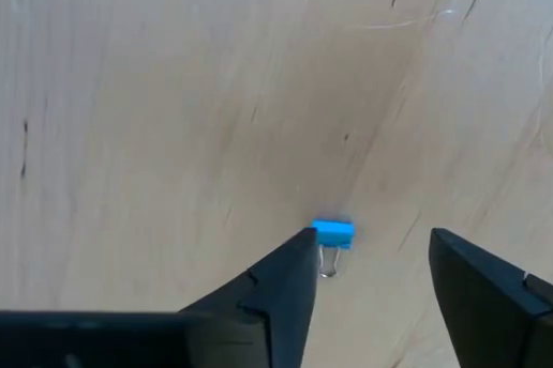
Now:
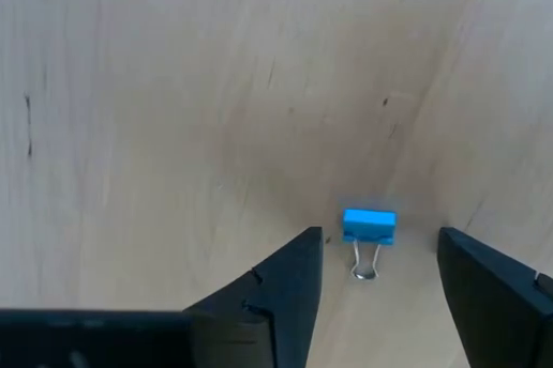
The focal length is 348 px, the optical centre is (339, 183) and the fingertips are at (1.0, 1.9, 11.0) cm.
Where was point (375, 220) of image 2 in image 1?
[337, 230]
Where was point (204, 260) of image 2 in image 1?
[188, 265]
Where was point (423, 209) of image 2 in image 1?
[375, 218]
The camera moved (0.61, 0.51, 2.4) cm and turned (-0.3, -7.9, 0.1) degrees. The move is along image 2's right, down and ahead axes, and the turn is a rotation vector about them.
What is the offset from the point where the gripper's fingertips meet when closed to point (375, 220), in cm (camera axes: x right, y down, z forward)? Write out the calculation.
Match in image 1: (337, 230)
Lens distortion: small
Corrected for the turn = (337, 230) rotated by (0.3, 7.9, -0.1) degrees = (385, 229)
Parallax in x = 385 - 375 = 10 px
Pixels from centre = 385 - 339 = 46 px
Depth = (focal length * move right - pixels from centre * move ahead) / parallax = (348 * 0.61 - 46 * 2.4) / 10 = (212.28 - 110.4) / 10 = 101.88 / 10 = 10.2 cm
Right of the camera = (x - centre x) * depth / focal length = (375 - 339) * 10.2 / 348 = 1.1 cm
Down from the camera = (y - centre y) * depth / focal length = (220 - 183) * 10.2 / 348 = 1.1 cm
From the fingertips = (right, down, depth) - fingertips = (1.1, 1.1, 10.2) - (1.0, 1.9, 11.0) = (0.1, -0.8, -0.8) cm
Between the fingers? maybe
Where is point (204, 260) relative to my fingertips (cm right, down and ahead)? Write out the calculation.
Match in image 1: (188, 265)
Lens distortion: small
Corrected for the turn = (188, 265) rotated by (0.3, 7.9, -0.1) degrees = (242, 259)
Parallax in x = 242 - 204 = 38 px
Pixels from centre = 242 - 339 = -97 px
Depth = (focal length * move right - pixels from centre * move ahead) / parallax = (348 * 0.61 - (-97) * 2.4) / 38 = (212.28 - (-232.8)) / 38 = 445.08 / 38 = 11.7 cm
Right of the camera = (x - centre x) * depth / focal length = (204 - 339) * 11.7 / 348 = -4.5 cm
Down from the camera = (y - centre y) * depth / focal length = (260 - 183) * 11.7 / 348 = 2.6 cm
From the fingertips = (right, down, depth) - fingertips = (-4.5, 2.6, 11.7) - (1.0, 1.9, 11.0) = (-5.5, 0.7, 0.7) cm
Between the fingers? no
